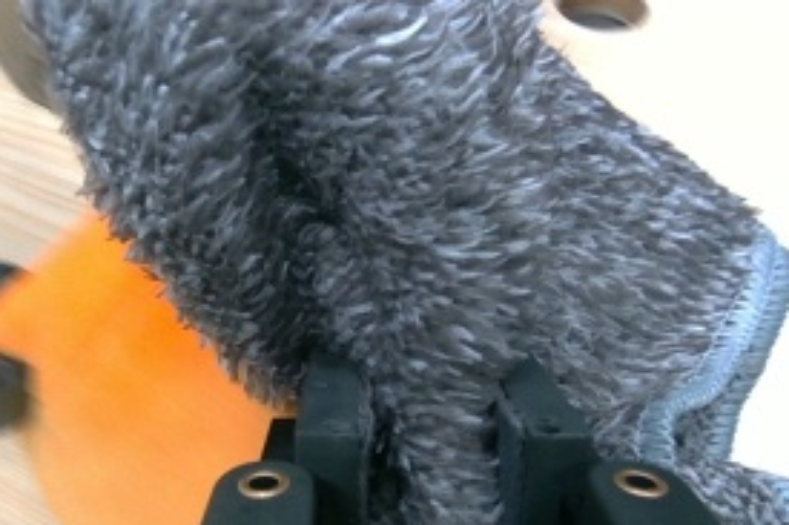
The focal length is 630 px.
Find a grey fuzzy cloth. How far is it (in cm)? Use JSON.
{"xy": [385, 193], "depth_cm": 8.3}
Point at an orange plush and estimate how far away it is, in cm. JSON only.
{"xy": [84, 311], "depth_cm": 12.4}
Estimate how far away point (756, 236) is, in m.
0.107
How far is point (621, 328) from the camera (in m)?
0.106
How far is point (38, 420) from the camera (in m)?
0.126
